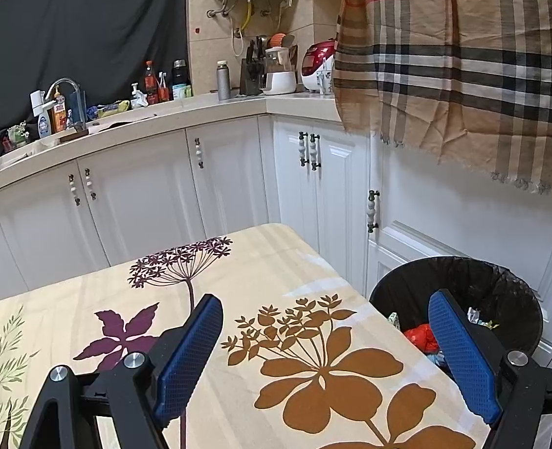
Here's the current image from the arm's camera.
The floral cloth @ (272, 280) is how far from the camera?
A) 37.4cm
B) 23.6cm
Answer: A) 37.4cm
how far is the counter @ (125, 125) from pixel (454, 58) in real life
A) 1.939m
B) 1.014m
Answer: B) 1.014m
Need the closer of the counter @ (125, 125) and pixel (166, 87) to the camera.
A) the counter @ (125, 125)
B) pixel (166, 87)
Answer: A) the counter @ (125, 125)
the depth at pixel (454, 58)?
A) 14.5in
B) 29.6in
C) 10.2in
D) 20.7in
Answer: A) 14.5in
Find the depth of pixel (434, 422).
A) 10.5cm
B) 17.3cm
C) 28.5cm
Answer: B) 17.3cm
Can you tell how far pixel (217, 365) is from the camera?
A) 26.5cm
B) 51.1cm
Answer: A) 26.5cm
